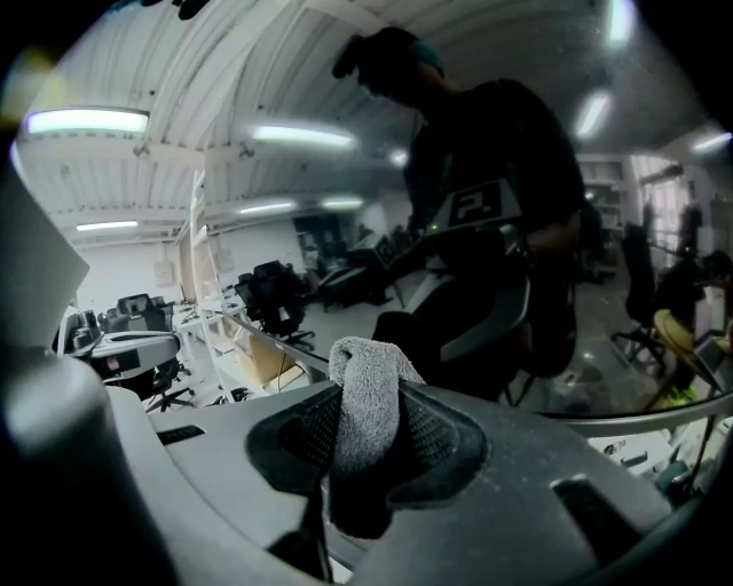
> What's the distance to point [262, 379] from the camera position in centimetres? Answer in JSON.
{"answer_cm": 73.6}
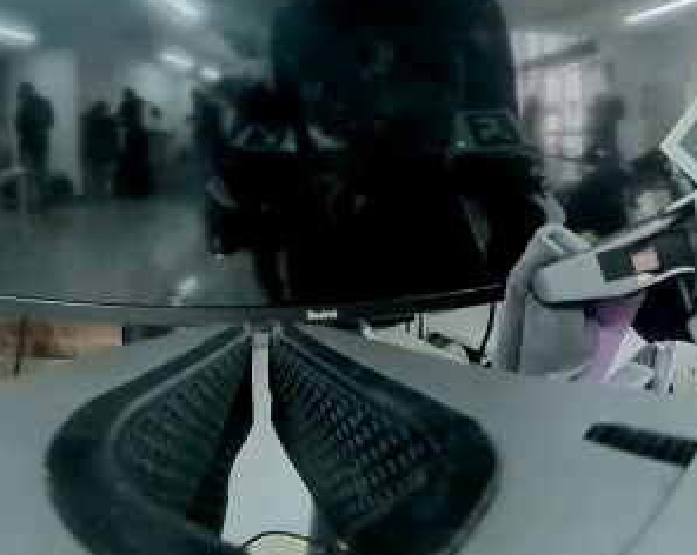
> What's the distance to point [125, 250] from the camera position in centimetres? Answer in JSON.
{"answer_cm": 21.7}
